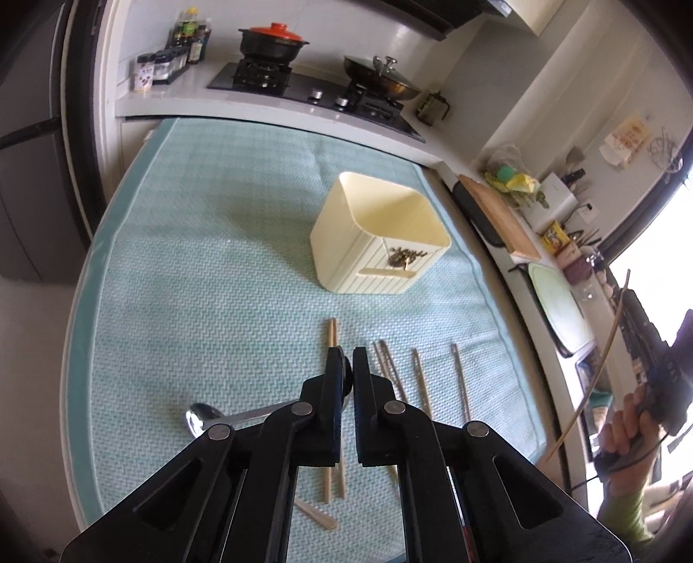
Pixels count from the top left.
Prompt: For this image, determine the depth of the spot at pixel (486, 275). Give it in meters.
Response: about 0.615 meters

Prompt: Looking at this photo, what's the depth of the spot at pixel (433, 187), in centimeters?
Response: about 77.3 centimeters

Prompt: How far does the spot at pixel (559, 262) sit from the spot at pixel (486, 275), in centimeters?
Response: about 56.5 centimeters

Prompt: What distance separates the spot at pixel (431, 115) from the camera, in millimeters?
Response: about 1077 millimeters

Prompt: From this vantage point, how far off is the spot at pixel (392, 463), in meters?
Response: about 0.065 meters

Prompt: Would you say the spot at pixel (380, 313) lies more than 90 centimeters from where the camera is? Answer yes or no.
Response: no

